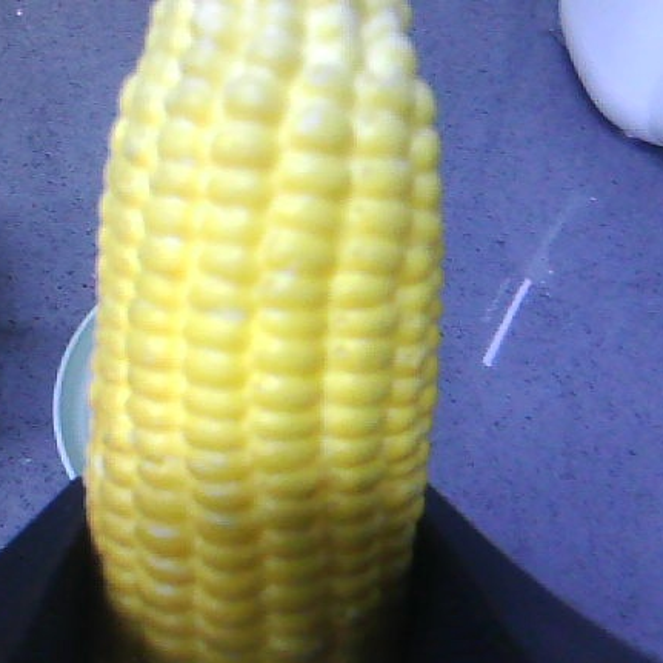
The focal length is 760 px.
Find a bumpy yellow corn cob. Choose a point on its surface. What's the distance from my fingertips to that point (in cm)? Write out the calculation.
Where the fingertips would meet: pixel (249, 531), depth ~ 12.0 cm
Bumpy yellow corn cob: pixel (262, 399), depth ~ 8.5 cm
Forward = object depth - fingertip depth = 8.5 - 12.0 = -3.5 cm
Right of the fingertips ~ 0.1 cm
Down from the fingertips ~ -2.4 cm
Total distance = sqrt(forward**2 + right**2 + down**2) = sqrt((-3.5)**2 + 0.1**2 + (-2.4)**2) = 4.2 cm
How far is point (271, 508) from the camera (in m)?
0.087
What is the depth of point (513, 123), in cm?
55.6
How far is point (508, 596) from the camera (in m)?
0.084
